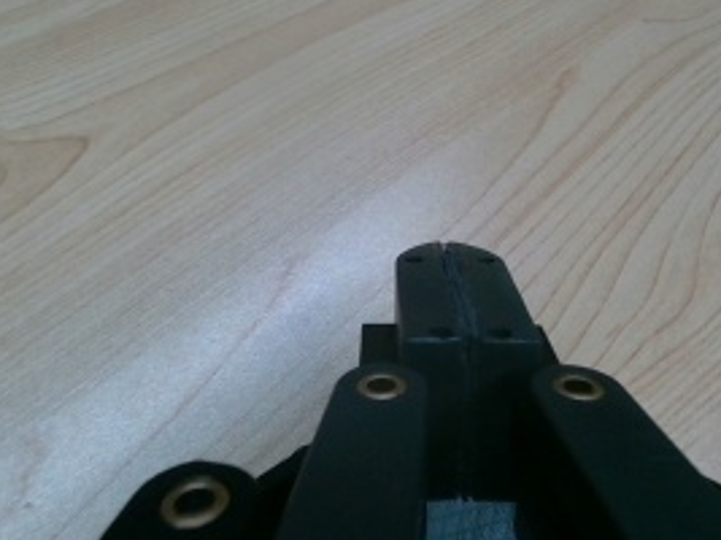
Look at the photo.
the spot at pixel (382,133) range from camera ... 16.6 centimeters
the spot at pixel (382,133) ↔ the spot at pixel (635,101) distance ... 8.6 centimeters
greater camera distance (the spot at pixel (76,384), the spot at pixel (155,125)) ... the spot at pixel (155,125)
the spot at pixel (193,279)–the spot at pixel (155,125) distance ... 4.9 centimeters
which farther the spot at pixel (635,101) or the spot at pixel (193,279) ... the spot at pixel (635,101)
